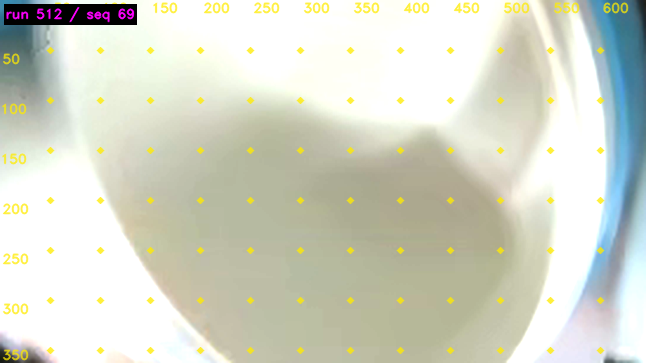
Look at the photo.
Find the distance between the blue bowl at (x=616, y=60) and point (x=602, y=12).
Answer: roughly 1.1 centimeters
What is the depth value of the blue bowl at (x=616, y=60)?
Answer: roughly 15.4 centimeters
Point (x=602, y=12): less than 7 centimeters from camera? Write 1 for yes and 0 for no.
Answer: 0
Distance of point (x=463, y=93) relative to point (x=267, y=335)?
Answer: roughly 9.4 centimeters
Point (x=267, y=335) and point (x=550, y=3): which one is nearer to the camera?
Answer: point (x=550, y=3)
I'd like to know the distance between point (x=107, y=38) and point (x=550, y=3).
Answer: roughly 14.3 centimeters
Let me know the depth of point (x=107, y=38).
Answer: roughly 23.4 centimeters
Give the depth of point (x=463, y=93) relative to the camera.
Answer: roughly 23.7 centimeters
